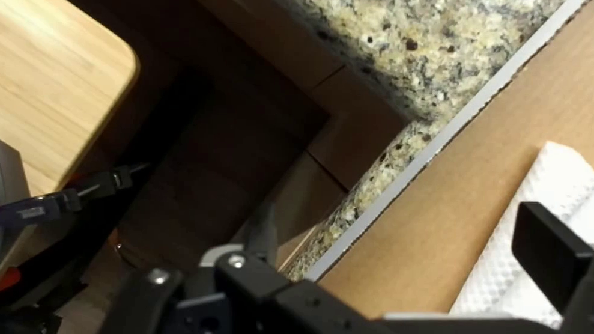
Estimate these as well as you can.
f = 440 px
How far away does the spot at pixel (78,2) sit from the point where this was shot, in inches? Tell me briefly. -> I'd say 41.7 inches.
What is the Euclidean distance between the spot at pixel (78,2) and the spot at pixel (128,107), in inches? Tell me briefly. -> I get 10.2 inches.
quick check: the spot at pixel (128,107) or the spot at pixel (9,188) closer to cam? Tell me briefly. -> The spot at pixel (9,188), by the look of it.
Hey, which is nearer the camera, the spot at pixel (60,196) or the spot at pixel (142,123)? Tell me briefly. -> The spot at pixel (60,196) is nearer.
